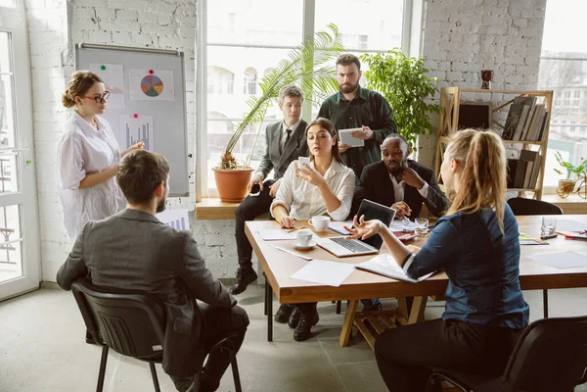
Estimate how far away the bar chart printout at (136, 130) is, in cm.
367.8
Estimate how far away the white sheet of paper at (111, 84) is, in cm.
357.6
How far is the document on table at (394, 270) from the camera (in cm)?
211.5
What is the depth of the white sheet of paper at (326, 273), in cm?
204.6
